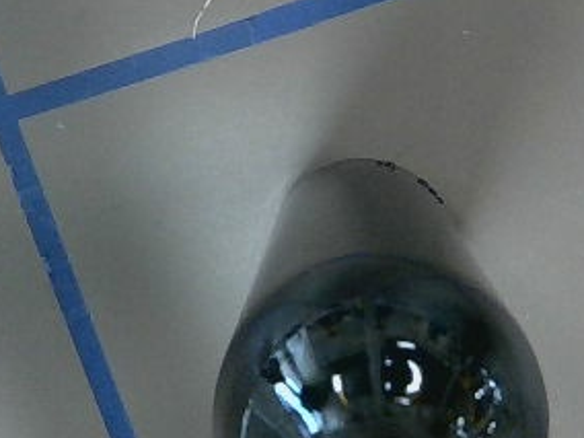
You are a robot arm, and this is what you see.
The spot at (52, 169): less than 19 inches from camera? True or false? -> true
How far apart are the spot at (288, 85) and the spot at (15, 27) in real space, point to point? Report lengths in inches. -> 4.0 inches
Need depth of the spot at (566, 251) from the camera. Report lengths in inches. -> 13.8 inches
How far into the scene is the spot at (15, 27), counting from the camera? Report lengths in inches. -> 13.7 inches
